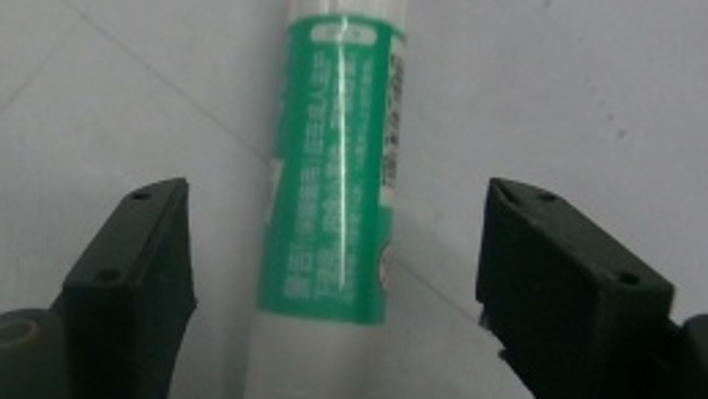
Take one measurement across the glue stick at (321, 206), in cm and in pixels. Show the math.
Real size: about 2.2 cm
Edge pixels: (271, 202), (391, 212)
Apparent size = sqrt((391 - 271)^2 + (212 - 202)^2) = 120 px
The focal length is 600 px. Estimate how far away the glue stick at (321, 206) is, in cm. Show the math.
Distance from the camera = focal length * real size / apparent size = 600 * 2.2 / 120 = 11.0 cm
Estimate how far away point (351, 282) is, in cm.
10.5
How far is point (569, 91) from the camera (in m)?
0.14
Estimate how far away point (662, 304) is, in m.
0.07
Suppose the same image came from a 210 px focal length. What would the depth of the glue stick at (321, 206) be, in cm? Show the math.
Distance from the camera = focal length * real size / apparent size = 210 * 2.2 / 120 = 3.9 cm
